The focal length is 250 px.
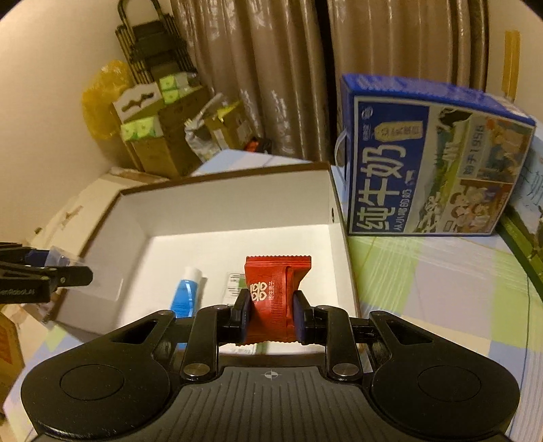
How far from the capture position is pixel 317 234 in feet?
1.235

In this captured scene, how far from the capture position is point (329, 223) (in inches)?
14.88

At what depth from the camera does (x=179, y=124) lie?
1011mm

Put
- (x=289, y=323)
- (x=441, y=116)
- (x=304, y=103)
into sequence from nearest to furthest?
(x=289, y=323) < (x=441, y=116) < (x=304, y=103)

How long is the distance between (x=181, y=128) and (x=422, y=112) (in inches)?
41.17

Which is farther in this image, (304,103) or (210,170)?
(304,103)

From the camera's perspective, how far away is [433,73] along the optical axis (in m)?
0.761

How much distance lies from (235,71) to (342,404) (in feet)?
5.190

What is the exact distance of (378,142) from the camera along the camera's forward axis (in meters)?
0.254

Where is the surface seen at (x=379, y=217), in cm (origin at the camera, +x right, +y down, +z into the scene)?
(15.4, -2.4, 33.5)

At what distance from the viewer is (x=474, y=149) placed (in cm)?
22.1

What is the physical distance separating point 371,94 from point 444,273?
257 millimetres

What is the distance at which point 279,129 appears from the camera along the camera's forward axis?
4.438 ft

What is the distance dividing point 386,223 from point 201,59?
5.340 feet

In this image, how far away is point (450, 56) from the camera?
2.095 feet

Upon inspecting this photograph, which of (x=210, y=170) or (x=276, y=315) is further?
(x=210, y=170)

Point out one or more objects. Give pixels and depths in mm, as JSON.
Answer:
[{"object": "checked cloth", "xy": [441, 272], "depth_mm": 297}, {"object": "blue milk carton", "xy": [428, 163], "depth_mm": 256}, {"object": "red snack packet", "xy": [273, 297], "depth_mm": 114}]

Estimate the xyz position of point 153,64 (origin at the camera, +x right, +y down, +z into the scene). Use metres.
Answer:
(-0.763, -1.109, 1.258)
